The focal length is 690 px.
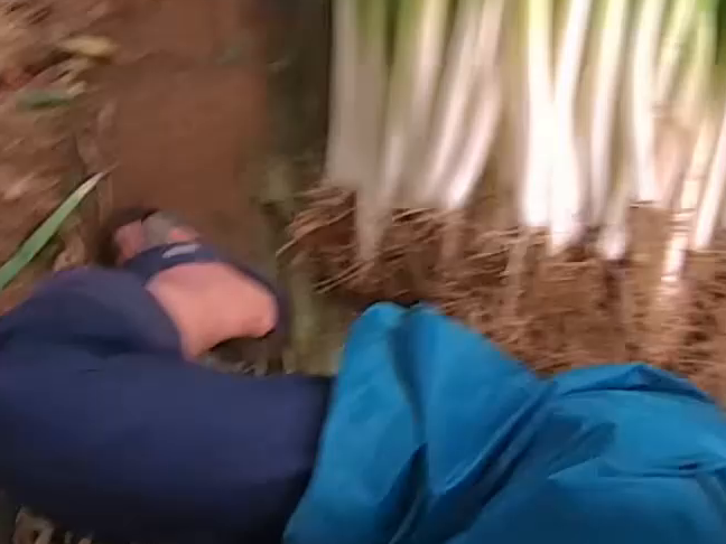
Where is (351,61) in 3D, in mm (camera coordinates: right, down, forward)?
(-17, -236, 754)

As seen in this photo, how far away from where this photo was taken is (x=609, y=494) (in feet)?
0.927

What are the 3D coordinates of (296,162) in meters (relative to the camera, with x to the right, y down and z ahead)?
(-0.081, -0.129, 0.818)

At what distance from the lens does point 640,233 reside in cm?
62.5

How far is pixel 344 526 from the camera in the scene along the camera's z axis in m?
0.390

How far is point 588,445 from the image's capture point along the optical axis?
36.5 cm

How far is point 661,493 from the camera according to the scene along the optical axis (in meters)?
0.256

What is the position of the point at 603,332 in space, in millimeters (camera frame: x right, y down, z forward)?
(249, 68, 691)

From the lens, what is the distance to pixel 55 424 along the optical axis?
0.422 meters

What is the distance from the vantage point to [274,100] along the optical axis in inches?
32.66

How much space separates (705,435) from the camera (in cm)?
39.0

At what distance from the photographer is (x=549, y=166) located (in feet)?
2.047
